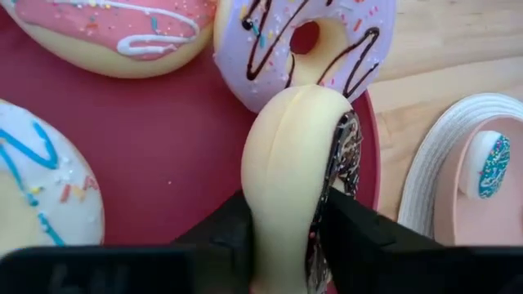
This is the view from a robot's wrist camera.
- If the white donut at pixel (x=304, y=139) shifted slightly right in the frame, would the horizontal distance between the white donut at pixel (x=304, y=139) and the pink white-swirled donut at pixel (x=160, y=24) shrink?
- no
- To push the white donut at pixel (x=304, y=139) toward the pink white-swirled donut at pixel (x=160, y=24), should I put my hand on the left or right side of the white donut at pixel (x=304, y=139), as seen from the camera?
- right
